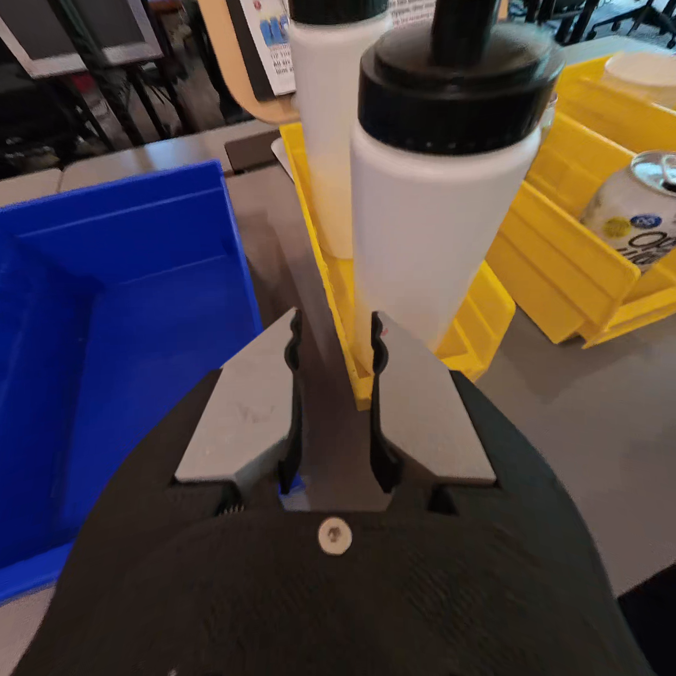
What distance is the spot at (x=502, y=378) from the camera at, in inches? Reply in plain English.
Relative to the camera, the spot at (x=502, y=378) sits at a depth of 9.8 in.
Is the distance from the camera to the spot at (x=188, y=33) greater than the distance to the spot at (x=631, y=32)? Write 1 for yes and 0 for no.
1
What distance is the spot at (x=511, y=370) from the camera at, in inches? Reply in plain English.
The spot at (x=511, y=370) sits 9.9 in from the camera.
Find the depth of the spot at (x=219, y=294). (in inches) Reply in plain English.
The spot at (x=219, y=294) lies at roughly 12.5 in from the camera.
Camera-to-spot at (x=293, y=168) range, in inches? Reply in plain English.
Measured from the camera, the spot at (x=293, y=168) is 10.3 in away.
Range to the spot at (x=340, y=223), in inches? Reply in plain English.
Seen from the camera, the spot at (x=340, y=223) lies at a depth of 11.2 in.
